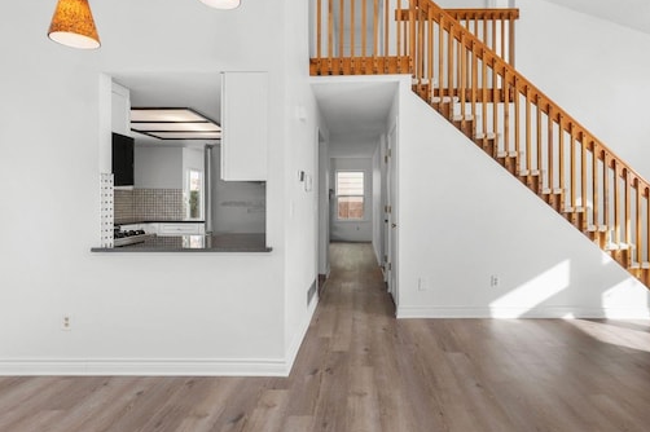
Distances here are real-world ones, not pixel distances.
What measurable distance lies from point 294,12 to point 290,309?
236 centimetres

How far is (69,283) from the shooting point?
9.50 ft

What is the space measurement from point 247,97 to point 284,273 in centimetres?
127

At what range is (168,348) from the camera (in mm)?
2874

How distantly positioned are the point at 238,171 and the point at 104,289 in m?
1.26

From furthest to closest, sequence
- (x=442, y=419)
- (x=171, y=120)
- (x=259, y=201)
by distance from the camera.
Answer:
1. (x=259, y=201)
2. (x=171, y=120)
3. (x=442, y=419)

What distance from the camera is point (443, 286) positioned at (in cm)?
402

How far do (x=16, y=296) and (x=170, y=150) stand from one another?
317cm

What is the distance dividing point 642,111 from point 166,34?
5.63 m

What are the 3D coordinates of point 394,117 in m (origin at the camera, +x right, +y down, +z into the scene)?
(0.83, -1.18, 4.51)

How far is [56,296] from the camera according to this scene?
2.91m

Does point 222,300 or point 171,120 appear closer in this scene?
point 222,300

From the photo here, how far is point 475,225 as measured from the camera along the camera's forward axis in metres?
3.95

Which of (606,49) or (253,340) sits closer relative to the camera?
(253,340)

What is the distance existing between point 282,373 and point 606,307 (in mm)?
3336

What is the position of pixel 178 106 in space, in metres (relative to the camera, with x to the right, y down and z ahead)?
(-1.38, -1.05, 3.73)

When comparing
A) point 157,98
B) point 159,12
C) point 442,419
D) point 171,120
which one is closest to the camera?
point 442,419

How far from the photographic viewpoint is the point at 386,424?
2.17 meters

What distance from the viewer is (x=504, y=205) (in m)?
3.90

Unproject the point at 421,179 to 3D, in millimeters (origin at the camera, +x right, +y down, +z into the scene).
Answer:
(1018, -391, 3982)

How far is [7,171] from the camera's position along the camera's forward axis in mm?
2870

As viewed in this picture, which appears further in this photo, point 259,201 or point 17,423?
point 259,201

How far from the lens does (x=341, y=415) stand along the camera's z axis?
89.5 inches
